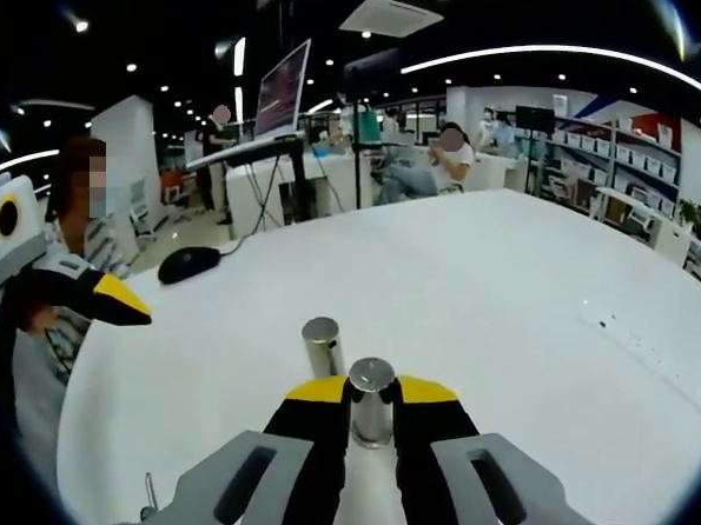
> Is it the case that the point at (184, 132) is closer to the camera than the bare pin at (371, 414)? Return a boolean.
False
